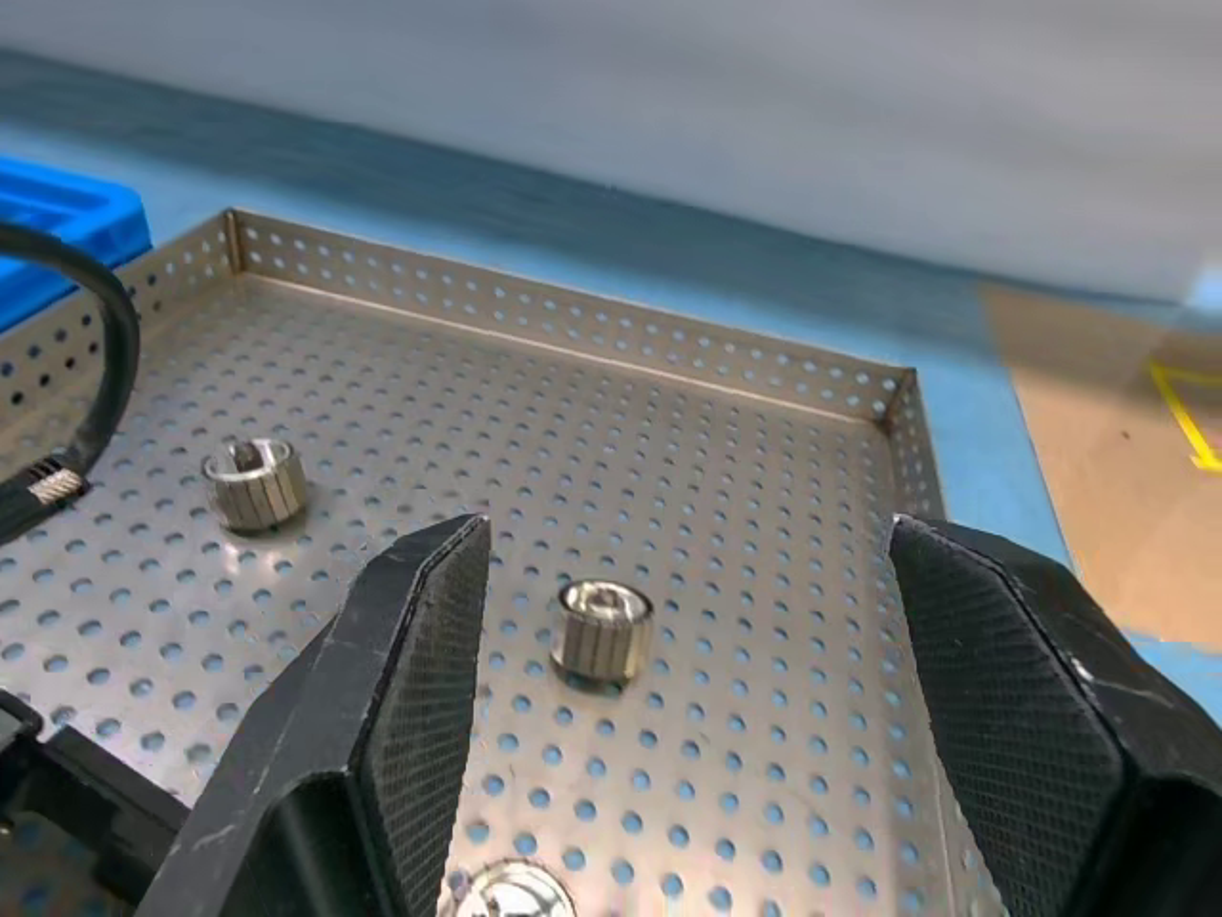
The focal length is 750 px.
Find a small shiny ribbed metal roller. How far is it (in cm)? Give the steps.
Pixel: (604, 619)
Endpoints: (600, 679), (605, 581)
Apparent size = √((605 − 600)² + (679 − 581)²) = 98 px
Real size ≈ 3.4 cm
Depth = focal length × real size ÷ apparent size = 750 × 3.4 ÷ 98 = 26.0 cm
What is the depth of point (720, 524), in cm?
33.7
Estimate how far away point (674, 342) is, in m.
0.432
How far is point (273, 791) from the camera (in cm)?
5.8
